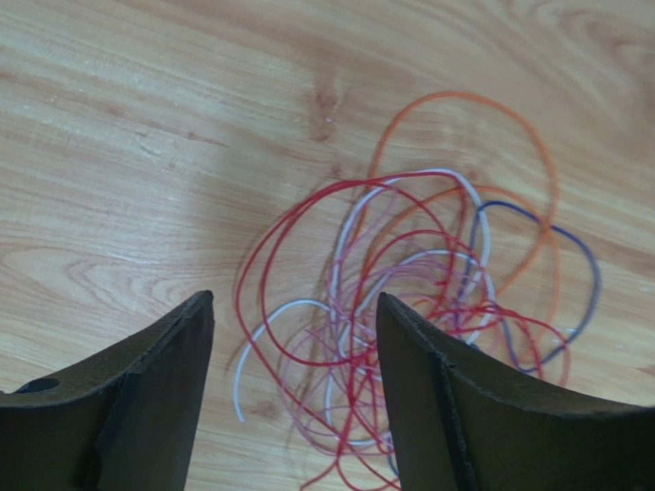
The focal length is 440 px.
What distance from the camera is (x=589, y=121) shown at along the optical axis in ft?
0.87

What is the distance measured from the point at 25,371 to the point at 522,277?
11.20 inches

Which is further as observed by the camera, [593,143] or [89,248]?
[593,143]

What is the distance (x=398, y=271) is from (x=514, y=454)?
0.20 m

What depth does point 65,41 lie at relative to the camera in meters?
0.20

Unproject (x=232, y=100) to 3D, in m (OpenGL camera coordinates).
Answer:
(-0.048, 0.072, -0.218)

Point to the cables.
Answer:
(356, 359)

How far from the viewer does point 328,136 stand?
0.23m

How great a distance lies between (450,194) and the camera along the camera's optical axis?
0.25m

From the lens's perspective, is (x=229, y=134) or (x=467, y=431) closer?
(x=467, y=431)

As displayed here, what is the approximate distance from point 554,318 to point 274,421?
0.18 m

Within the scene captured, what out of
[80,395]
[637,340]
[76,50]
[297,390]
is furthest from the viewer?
[637,340]

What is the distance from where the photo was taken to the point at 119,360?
0.273 ft

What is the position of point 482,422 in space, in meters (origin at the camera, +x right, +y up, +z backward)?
(0.022, -0.026, -0.066)

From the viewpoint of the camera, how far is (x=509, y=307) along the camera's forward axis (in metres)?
0.28

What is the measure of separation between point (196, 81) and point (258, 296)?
11.5 cm

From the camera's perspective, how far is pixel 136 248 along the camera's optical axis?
22.1 cm

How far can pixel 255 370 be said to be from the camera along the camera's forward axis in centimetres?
24.8
